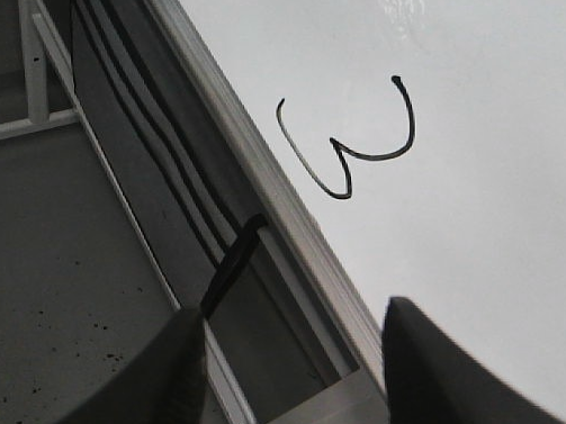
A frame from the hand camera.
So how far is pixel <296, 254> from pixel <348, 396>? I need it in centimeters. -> Looks like 14.0 cm.
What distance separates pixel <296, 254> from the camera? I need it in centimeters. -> I'd estimate 35.5 cm.
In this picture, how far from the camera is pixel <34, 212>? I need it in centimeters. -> 115.1 cm, roughly.
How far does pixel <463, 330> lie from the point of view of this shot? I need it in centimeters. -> Roughly 29.6 cm.
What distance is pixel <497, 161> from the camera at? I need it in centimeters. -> Close to 28.7 cm.
